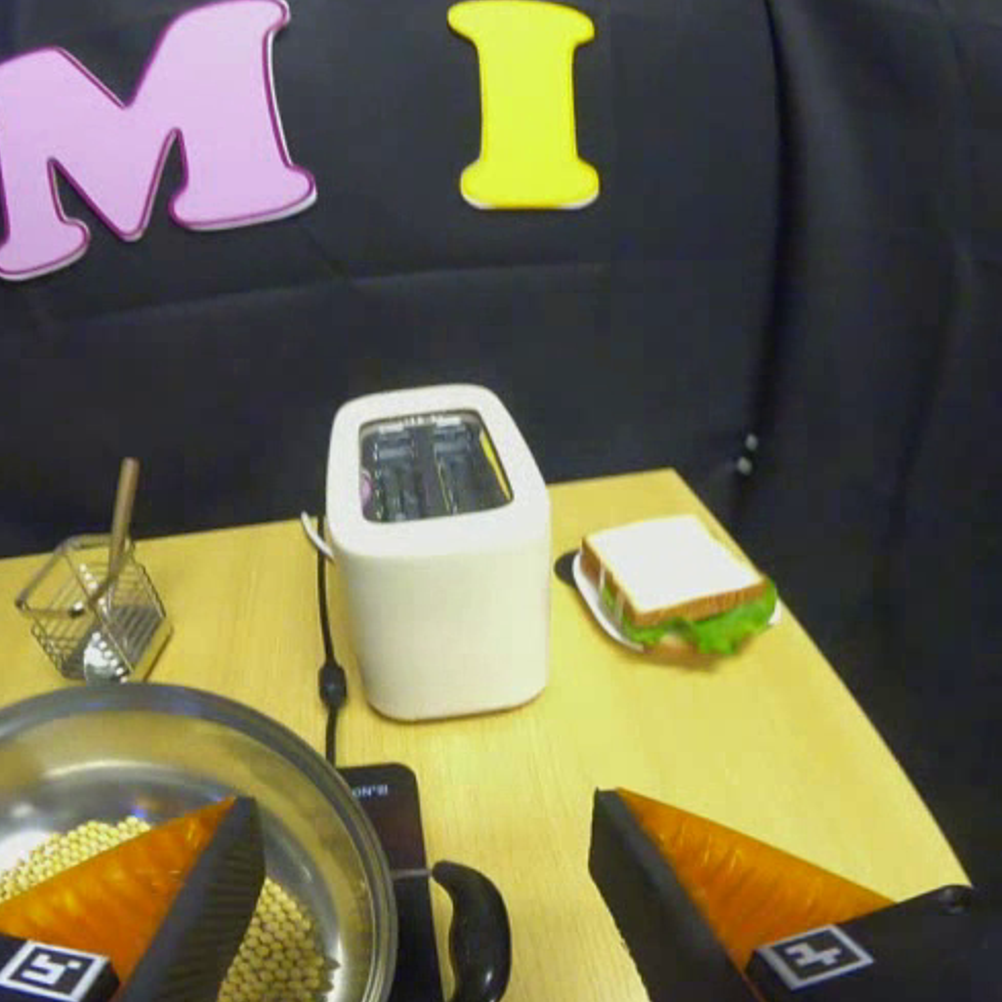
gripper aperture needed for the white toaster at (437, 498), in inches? 4 in wide.
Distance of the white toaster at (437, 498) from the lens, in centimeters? 36 cm or so.
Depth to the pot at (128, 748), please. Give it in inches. Around 11 in.
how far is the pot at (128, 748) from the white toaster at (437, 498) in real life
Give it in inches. Somewhere around 9 in.
